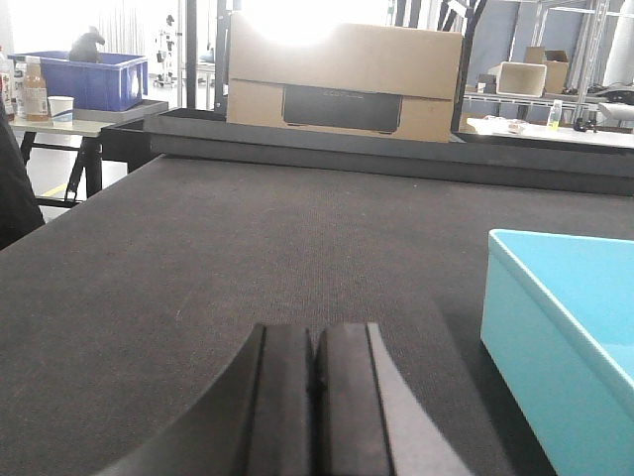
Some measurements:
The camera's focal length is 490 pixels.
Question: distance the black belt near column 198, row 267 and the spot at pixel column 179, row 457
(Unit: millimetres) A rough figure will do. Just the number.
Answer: 473

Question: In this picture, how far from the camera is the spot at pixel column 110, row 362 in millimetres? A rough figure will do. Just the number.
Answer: 369

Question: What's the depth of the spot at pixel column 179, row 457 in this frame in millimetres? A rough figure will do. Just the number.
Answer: 69

